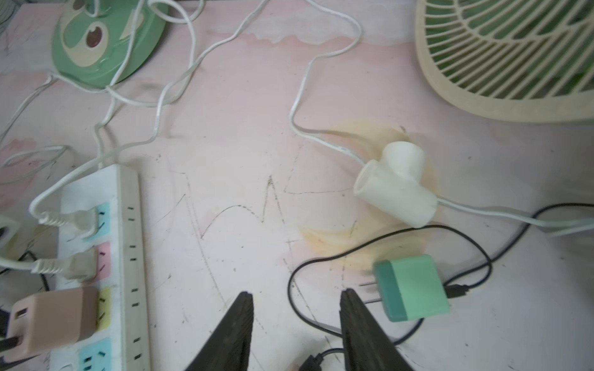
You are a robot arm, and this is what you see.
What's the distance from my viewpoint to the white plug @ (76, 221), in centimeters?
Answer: Close to 21 cm.
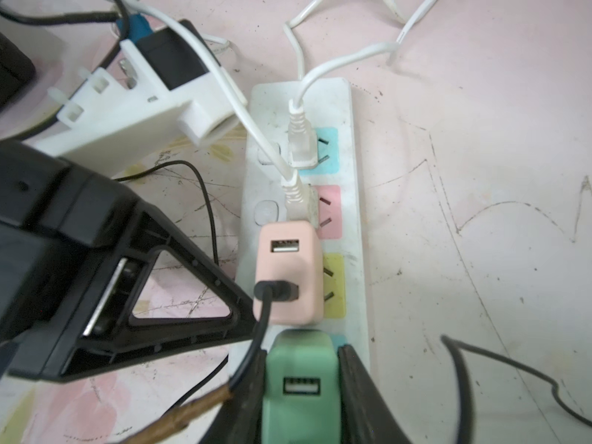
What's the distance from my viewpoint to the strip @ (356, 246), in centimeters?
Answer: Close to 15 cm.
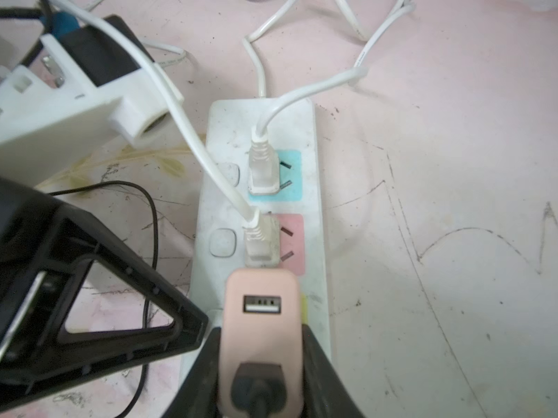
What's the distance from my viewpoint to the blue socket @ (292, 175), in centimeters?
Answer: Close to 16 cm.
